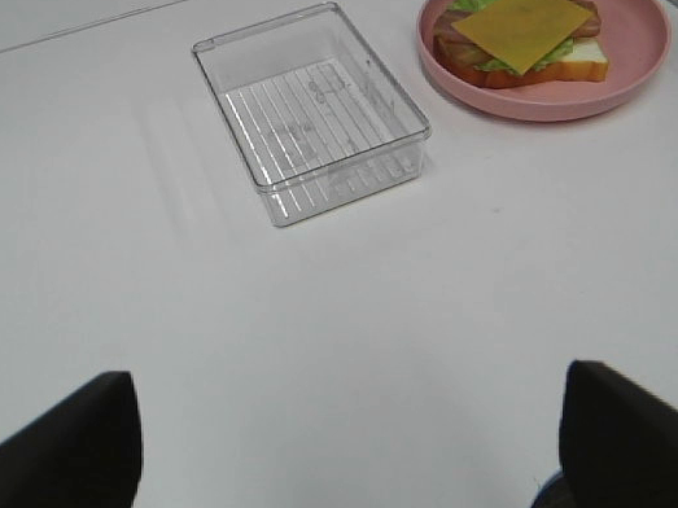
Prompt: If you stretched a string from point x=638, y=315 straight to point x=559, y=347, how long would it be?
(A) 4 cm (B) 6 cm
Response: B

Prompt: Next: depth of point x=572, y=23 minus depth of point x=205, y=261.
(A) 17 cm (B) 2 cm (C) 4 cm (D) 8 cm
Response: D

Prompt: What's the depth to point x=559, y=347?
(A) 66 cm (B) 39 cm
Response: B

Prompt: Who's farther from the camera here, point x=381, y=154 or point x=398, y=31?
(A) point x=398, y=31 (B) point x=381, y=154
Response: A

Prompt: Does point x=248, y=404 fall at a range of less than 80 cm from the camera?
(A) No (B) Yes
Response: B

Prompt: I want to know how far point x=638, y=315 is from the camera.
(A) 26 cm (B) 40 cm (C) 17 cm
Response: B

